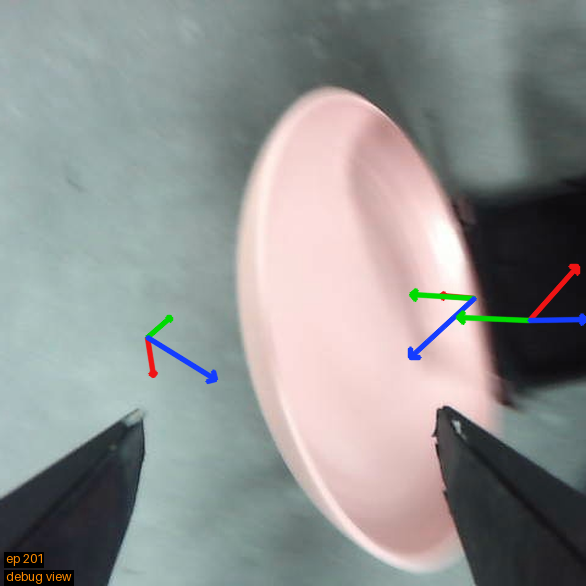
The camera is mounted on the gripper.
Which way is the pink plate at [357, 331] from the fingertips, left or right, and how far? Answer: Centering the tool tip on the pink plate at [357, 331] calls for a sideways translation of 3.1 centimeters right.
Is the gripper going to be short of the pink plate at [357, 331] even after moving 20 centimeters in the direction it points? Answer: no
